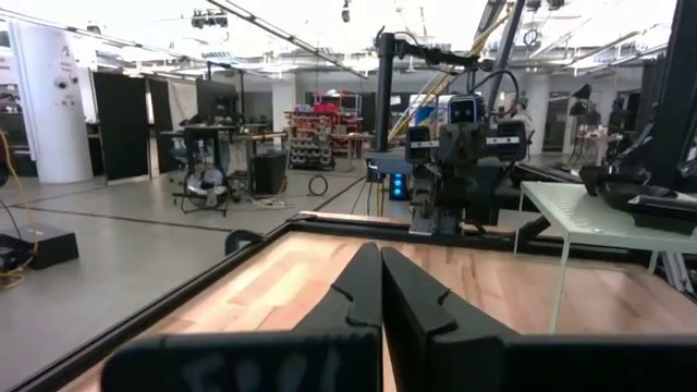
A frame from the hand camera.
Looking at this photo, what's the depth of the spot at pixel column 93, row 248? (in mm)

2954 millimeters.

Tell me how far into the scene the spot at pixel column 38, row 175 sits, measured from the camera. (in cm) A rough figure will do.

473 centimeters.

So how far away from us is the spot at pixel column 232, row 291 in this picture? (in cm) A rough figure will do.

50 centimeters.

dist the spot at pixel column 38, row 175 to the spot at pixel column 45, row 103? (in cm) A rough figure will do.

98 centimeters.

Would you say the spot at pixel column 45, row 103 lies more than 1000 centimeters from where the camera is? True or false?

False.

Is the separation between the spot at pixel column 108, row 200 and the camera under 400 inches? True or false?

True.

